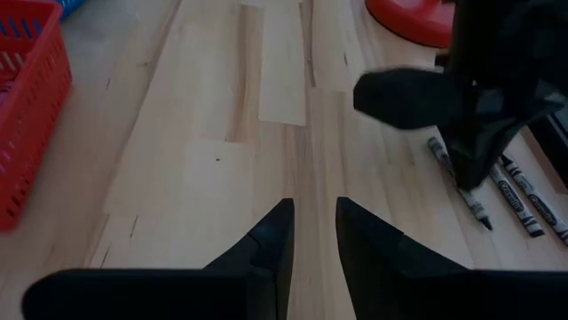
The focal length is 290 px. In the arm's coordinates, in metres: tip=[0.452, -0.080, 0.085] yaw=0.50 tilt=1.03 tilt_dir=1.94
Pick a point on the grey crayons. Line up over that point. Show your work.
Grey crayons: at (512, 198)
Where the gripper would land: (275, 275)
Error right in the picture ≈ 0.201 m
Error up in the picture ≈ 0.071 m
Picture right, in the arm's axes = (cos(yaw), sin(yaw)) = (cos(0.50), sin(0.50)) = (0.878, 0.479)
Picture up, in the arm's axes = (-sin(yaw), cos(yaw)) = (-0.479, 0.878)
Move = error right × picture right + error up × picture up = 0.201 × (0.878, 0.479) + 0.071 × (-0.479, 0.878) = (0.142, 0.159) m
Target = tip + move = (0.452, -0.080) + (0.142, 0.159) = (0.594, 0.079) m
Distance to move = √(0.142² + 0.159²) = 0.213 m
Lined up already (within 0.02 m)? 0.213 ≥ 0.02, so no
